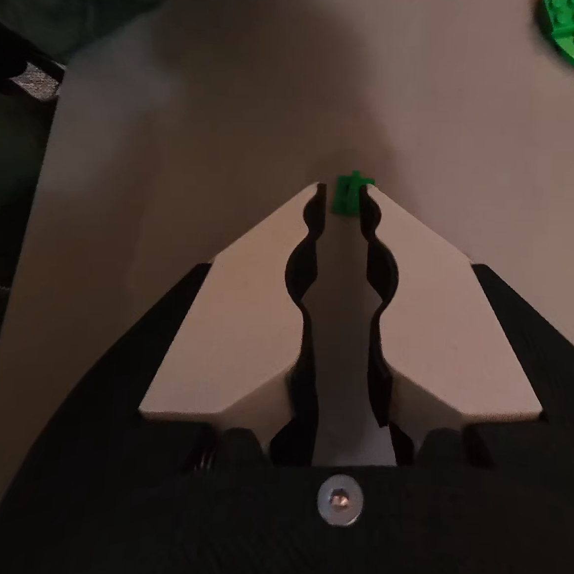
Q: If I'm looking through this camera, how far away is pixel 268,402? Round it. Don't use digits.
A: seven centimetres
Q: If I'm looking through this camera, how far away is pixel 233,91? Round it. Don't use digits.
A: seventeen centimetres
Q: If I'm looking through this camera, how far away is pixel 153,202? Round it. Don't use digits.
A: eighteen centimetres
